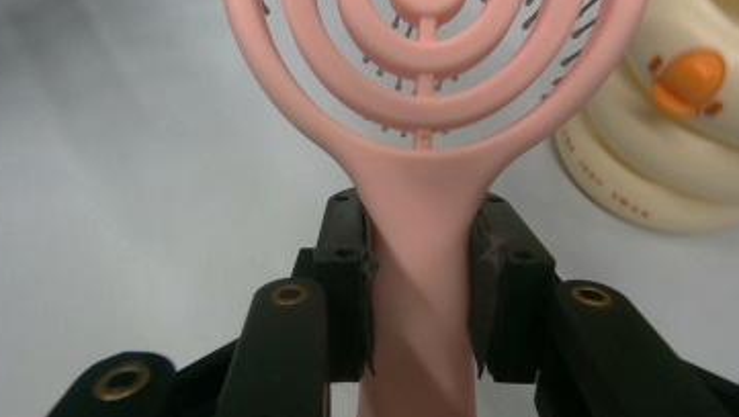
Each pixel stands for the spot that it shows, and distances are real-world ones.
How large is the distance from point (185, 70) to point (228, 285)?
0.433 feet

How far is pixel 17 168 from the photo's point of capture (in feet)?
0.731

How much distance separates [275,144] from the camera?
23.0cm

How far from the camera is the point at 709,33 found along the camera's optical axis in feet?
0.440

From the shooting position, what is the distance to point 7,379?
0.591ft

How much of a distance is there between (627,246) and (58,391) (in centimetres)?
25.2

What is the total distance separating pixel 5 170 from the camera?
22.2 cm

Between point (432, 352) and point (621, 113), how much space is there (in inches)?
5.34

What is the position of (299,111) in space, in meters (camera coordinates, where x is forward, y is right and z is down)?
(0.083, -0.013, -0.018)

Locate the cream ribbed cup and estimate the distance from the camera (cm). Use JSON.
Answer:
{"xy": [701, 111], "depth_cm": 14.1}

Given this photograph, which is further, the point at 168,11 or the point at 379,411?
the point at 168,11

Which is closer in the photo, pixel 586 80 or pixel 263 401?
pixel 263 401

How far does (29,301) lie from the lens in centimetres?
19.4

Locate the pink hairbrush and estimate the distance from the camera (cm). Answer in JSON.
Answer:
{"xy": [426, 88], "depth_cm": 8.2}

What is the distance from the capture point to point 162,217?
0.212 m

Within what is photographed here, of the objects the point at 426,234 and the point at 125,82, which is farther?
the point at 125,82

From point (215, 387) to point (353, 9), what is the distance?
0.067 m

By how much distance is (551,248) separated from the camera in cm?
20.5

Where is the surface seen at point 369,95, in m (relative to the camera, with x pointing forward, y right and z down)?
(0.080, 0.000, -0.021)
